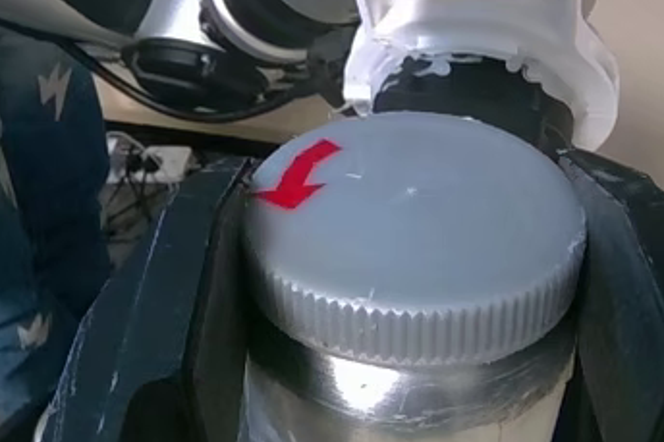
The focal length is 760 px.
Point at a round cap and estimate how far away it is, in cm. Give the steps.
Location: (417, 238)
Endpoints: (246, 238), (583, 238)
Span in the image = 583 - 246 = 337 px
Real span ~ 4.7 cm
Distance from the camera = focal length * real span / span in the image = 760 * 4.7 / 337 = 10.6 cm
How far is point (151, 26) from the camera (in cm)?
36.3
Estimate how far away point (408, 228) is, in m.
0.107
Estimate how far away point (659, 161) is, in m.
0.470
